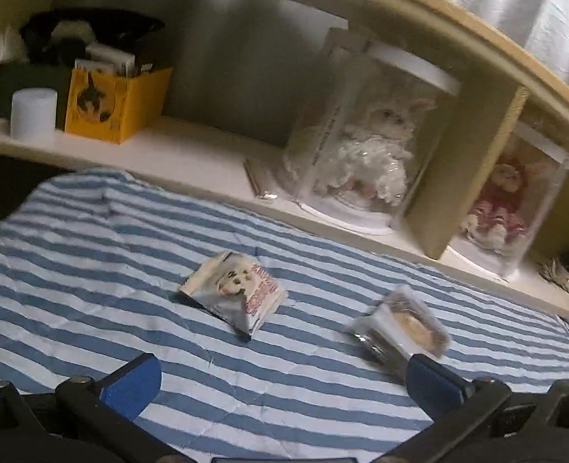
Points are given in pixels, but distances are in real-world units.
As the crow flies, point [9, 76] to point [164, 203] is 32cm.
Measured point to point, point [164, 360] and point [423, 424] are 20cm apart.
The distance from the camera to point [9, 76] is 37cm.
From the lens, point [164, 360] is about 21cm away.
